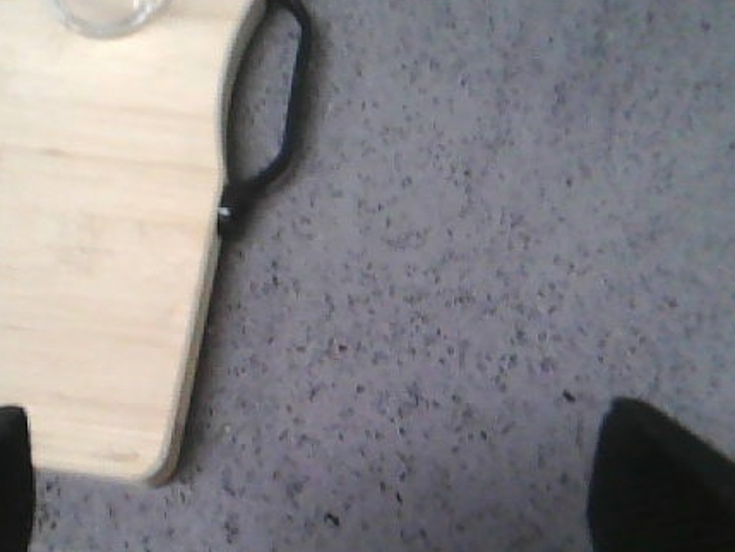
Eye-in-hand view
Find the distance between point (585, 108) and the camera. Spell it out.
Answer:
twelve inches
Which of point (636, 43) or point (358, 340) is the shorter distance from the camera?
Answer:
point (358, 340)
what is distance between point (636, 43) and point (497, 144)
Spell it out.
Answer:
three inches
